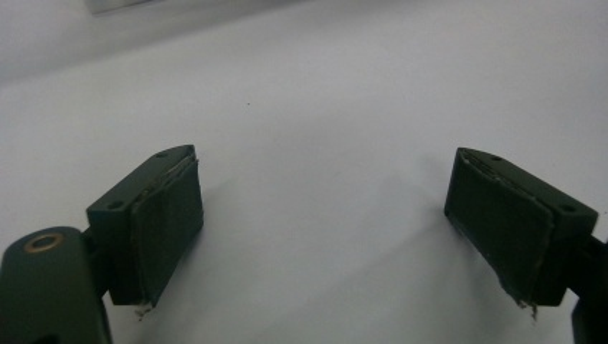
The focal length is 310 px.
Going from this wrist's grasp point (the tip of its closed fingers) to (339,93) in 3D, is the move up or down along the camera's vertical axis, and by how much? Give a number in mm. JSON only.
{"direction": "up", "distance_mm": 36}

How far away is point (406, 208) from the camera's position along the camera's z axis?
10.6cm

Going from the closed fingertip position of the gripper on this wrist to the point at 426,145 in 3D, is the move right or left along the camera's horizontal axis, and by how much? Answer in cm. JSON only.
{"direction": "right", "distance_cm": 3.8}

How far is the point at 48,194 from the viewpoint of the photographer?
0.348 feet

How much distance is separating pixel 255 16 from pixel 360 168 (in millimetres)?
109

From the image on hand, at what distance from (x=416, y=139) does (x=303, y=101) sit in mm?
49

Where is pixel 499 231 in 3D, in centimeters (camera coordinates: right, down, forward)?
(4.8, 1.5, 7.6)

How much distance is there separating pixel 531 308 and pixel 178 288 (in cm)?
10.1

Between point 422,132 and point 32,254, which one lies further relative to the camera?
point 422,132

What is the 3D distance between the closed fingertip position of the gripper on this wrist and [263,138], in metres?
0.032

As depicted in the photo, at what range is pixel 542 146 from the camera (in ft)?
0.402

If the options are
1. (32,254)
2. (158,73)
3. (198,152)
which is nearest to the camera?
(32,254)

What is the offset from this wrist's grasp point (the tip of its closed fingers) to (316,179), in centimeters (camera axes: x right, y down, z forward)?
(-0.6, 0.1, 0.0)

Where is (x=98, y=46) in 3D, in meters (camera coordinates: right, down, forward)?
(-0.101, -0.062, 0.151)

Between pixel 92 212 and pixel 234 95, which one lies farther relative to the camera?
pixel 234 95

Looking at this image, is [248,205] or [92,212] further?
[248,205]

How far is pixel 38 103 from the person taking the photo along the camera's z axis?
129 millimetres

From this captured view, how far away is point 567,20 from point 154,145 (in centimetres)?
22.5

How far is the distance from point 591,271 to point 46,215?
148 millimetres

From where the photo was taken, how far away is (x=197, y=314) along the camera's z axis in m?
0.086

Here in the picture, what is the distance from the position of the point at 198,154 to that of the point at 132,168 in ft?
0.077

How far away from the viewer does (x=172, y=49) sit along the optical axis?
0.151m

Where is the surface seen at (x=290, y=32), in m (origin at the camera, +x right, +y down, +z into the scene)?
(-0.007, -0.073, 0.161)

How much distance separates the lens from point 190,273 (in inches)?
3.64

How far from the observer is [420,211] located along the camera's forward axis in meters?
0.106

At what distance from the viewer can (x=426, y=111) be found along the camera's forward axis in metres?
0.132

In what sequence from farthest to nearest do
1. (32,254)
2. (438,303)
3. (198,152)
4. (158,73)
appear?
(158,73) > (198,152) > (438,303) > (32,254)
